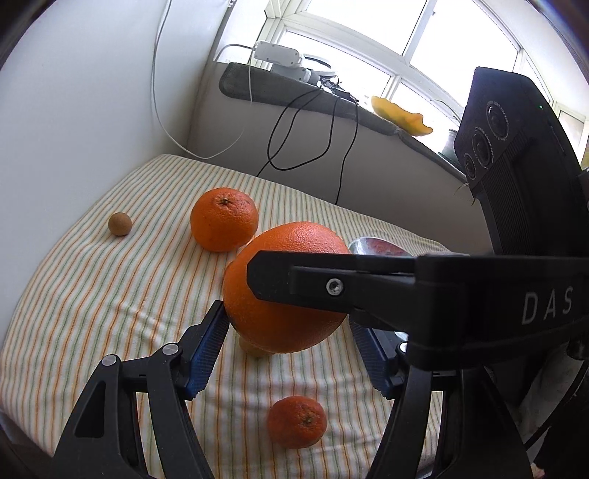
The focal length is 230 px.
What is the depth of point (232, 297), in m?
0.101
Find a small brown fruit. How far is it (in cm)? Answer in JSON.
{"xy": [119, 223], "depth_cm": 18.6}
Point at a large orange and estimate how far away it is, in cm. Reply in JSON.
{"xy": [224, 217], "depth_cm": 20.6}
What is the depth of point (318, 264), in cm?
7.2
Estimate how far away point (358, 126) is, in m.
0.452
